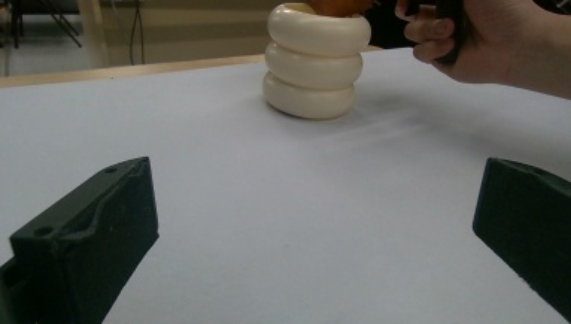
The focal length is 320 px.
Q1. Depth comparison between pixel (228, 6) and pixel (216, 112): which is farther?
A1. pixel (228, 6)

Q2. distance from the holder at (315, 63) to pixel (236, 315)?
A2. 23.4 centimeters

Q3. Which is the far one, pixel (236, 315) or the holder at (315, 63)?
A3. the holder at (315, 63)

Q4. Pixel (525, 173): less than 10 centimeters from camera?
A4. yes

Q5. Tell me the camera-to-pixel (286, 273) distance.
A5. 17.6 centimeters

